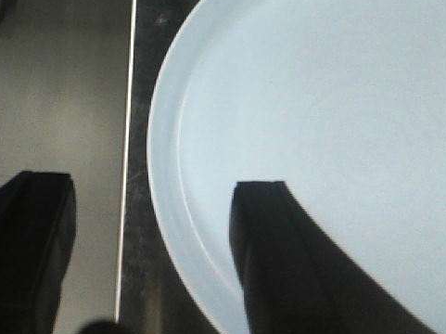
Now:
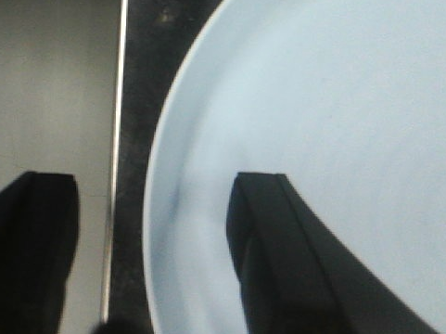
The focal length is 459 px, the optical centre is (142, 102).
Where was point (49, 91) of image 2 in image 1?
[61, 117]
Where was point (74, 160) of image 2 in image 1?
[83, 181]
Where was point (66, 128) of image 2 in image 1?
[76, 151]
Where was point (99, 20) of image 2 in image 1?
[108, 51]
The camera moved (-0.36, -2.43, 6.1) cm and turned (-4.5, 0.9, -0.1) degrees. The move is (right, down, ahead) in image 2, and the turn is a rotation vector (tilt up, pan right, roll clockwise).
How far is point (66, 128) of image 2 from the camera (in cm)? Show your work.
In image 1: (76, 151)
Lens distortion: small
With the camera's turn undone = (76, 151) rotated by (4.5, -0.9, 0.1) degrees = (69, 115)
Parallax in y = 115 - 128 = -13 px
Pixels from centre = 115 - 102 = 13 px
Depth = (focal length * move down - pixels from centre * move ahead) / parallax = (459 * (-2.43) - 13 * 6.1) / (-13) = (-1115.37 - 79.3) / (-13) = -1194.67 / (-13) = 91.9 cm
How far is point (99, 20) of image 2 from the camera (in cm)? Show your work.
In image 1: (108, 51)
Lens distortion: small
With the camera's turn undone = (108, 51) rotated by (4.5, -0.9, 0.1) degrees = (100, 14)
Parallax in y = 14 - 20 = -6 px, too small to triangulate
Depth by eye ~ 95.2 cm
